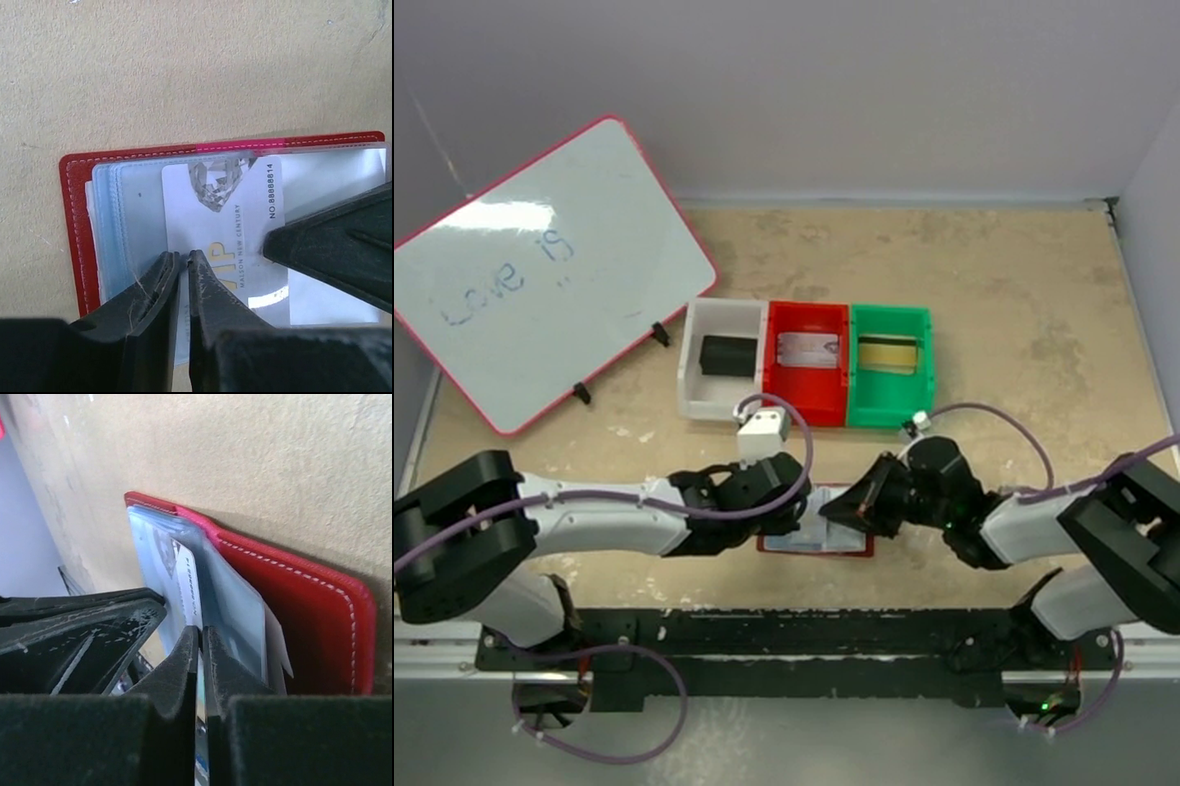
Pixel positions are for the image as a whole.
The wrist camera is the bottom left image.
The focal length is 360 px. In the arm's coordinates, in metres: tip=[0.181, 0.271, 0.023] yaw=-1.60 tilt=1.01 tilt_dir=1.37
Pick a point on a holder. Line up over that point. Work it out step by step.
Holder: pixel (310, 599)
Going straight down, the gripper lands at: (232, 617)
Gap right in the image ≈ 0.040 m
Gap up in the image ≈ 0.045 m
Image right, in the arm's axes = (cos(yaw), sin(yaw)) = (cos(-1.60), sin(-1.60)) = (-0.029, -1.000)
Image up, in the arm's axes = (-sin(yaw), cos(yaw)) = (1.000, -0.029)
Move = gap right × image right + gap up × image up = 0.040 × (-0.029, -1.000) + 0.045 × (1.000, -0.029) = (0.044, -0.041) m
New position = tip + move = (0.181, 0.271) + (0.044, -0.041) = (0.225, 0.230) m
Distance to move = √(0.044² + (-0.041)²) = 0.060 m
Lined up to begin with (within 0.02 m)? 0.060 ≥ 0.02, so no
